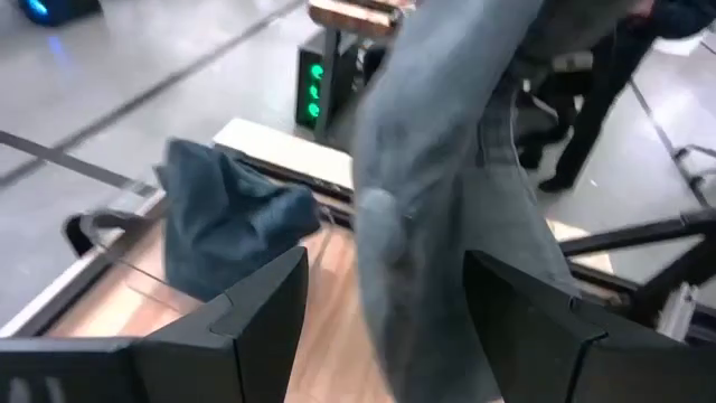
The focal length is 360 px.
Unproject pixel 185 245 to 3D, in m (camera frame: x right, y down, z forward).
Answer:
(-0.196, 0.046, 0.402)

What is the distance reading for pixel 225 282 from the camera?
1.339 ft

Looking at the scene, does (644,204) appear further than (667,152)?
No

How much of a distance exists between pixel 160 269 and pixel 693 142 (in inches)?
152.29

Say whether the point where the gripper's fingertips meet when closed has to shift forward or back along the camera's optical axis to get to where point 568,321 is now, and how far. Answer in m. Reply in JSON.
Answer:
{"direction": "back", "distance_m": 0.044}

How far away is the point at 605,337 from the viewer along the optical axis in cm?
6.0

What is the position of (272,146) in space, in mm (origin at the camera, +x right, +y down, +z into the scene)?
(-171, -113, 702)

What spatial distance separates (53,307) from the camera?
42.1 centimetres

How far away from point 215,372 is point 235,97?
8.676ft

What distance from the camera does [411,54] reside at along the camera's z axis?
10.0 cm

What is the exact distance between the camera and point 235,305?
2.69 inches

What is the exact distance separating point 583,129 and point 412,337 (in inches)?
86.93

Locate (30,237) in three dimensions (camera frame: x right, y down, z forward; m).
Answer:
(-1.334, 0.135, 1.450)

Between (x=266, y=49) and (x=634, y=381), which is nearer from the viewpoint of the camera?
(x=634, y=381)

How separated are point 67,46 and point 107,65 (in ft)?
1.23

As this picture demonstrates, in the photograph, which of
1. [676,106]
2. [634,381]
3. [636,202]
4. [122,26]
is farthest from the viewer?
[676,106]

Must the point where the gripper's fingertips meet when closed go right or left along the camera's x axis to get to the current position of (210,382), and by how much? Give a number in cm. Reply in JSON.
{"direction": "left", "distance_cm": 3.0}

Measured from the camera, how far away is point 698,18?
54.16 inches

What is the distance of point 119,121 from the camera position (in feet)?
6.76

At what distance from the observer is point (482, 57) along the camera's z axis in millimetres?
92

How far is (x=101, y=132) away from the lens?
196.2 cm

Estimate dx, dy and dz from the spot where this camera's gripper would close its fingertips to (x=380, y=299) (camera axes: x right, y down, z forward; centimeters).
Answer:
(-0.4, 0.9, -0.3)

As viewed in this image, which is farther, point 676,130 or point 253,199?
point 676,130

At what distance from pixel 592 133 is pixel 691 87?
113.54 inches

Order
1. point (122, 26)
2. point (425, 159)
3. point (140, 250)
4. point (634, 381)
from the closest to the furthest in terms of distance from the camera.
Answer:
1. point (634, 381)
2. point (425, 159)
3. point (140, 250)
4. point (122, 26)

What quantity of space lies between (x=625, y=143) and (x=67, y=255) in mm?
3695

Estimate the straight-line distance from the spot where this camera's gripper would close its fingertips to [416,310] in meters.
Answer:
0.01
